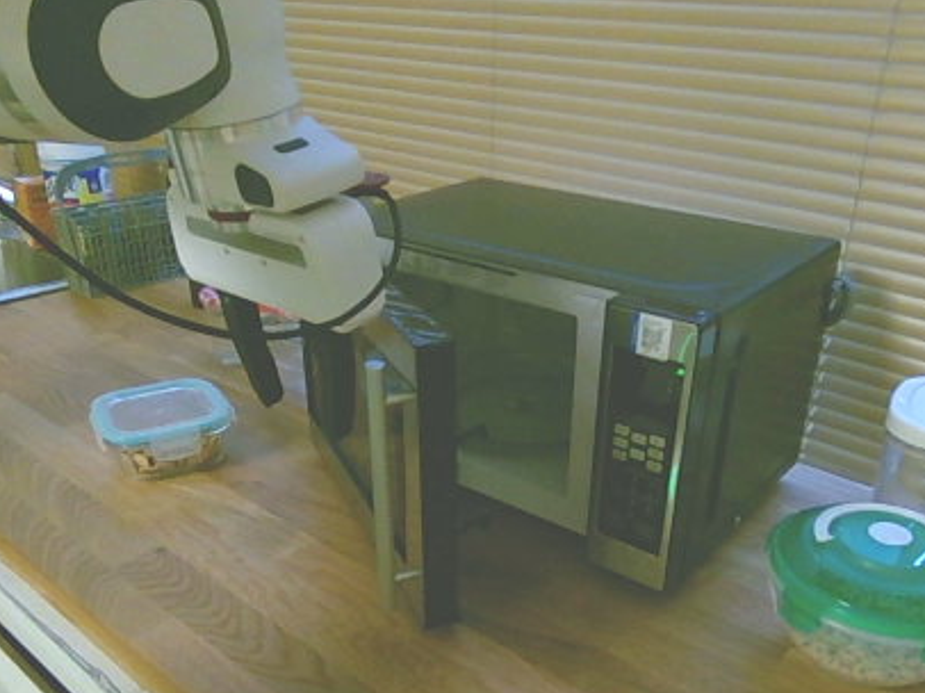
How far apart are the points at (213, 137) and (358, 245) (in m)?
0.104
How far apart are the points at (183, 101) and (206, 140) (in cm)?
6.2
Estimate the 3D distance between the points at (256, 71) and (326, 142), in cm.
5.5
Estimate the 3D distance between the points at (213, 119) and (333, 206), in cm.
8.4
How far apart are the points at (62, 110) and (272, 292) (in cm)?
17.9
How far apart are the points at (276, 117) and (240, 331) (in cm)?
18.1
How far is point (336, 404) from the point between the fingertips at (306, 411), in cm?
5.8
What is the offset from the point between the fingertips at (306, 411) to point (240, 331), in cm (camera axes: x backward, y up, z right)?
1.1, 5.9, -4.8
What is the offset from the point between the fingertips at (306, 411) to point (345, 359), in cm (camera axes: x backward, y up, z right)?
6.5, 3.1, 3.8
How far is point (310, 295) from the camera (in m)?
0.574
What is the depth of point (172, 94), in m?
0.469
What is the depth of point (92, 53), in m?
0.436
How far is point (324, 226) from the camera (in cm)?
53.6
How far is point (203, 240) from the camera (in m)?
0.636
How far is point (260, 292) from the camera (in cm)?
61.5
